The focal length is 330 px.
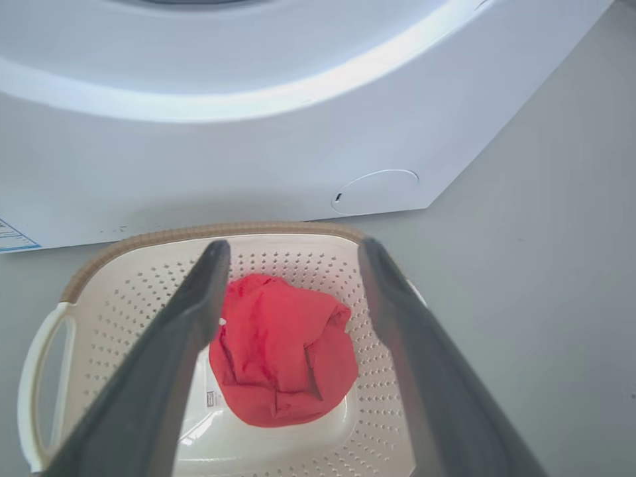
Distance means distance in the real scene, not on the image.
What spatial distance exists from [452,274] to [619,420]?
28.0cm

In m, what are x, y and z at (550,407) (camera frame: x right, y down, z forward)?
(0.300, 0.218, 0.431)

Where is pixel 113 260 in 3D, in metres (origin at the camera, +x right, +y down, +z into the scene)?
(-0.187, 0.020, 0.288)

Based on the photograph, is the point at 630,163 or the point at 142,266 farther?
the point at 630,163

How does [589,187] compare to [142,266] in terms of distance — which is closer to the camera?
[142,266]

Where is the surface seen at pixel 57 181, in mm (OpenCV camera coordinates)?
(-244, -53, 288)

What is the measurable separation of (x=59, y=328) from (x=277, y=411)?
0.692 ft

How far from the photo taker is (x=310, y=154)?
12.83 inches

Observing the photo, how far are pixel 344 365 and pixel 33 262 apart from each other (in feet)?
1.39

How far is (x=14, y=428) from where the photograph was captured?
1.089 feet

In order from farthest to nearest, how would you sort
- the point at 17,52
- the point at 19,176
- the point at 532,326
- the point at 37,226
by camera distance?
the point at 532,326 → the point at 37,226 → the point at 19,176 → the point at 17,52

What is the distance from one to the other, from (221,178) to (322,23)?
17.4 centimetres

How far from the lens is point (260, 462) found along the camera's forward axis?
350mm

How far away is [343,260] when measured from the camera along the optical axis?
0.35 metres

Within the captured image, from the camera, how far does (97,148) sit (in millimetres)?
264

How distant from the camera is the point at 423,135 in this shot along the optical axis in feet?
1.10

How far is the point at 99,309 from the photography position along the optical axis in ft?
0.97

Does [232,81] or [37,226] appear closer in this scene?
[232,81]

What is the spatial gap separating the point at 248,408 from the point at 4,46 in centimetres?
35.1

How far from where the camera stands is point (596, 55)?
865 mm

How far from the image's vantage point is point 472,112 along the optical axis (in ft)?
1.04

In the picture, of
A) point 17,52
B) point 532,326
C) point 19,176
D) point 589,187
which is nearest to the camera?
point 17,52

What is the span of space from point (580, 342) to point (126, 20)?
640mm
